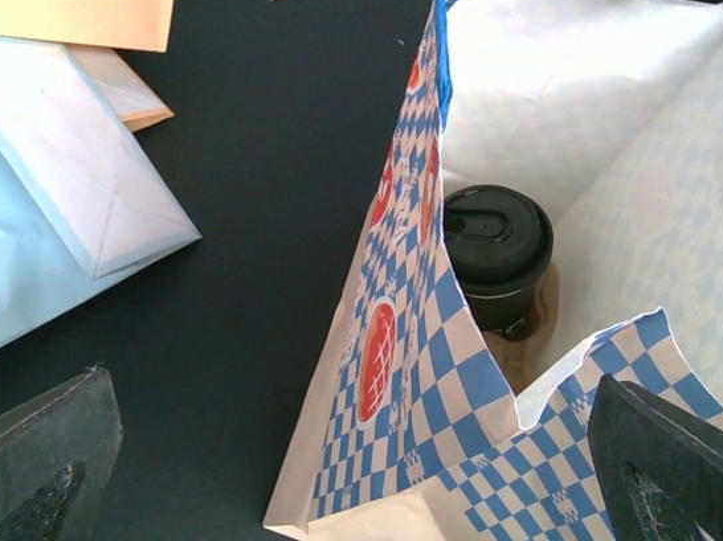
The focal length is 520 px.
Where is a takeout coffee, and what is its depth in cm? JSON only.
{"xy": [497, 253], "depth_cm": 33.7}
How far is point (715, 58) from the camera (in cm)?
30.1
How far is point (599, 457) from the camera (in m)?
0.092
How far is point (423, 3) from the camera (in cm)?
71.3
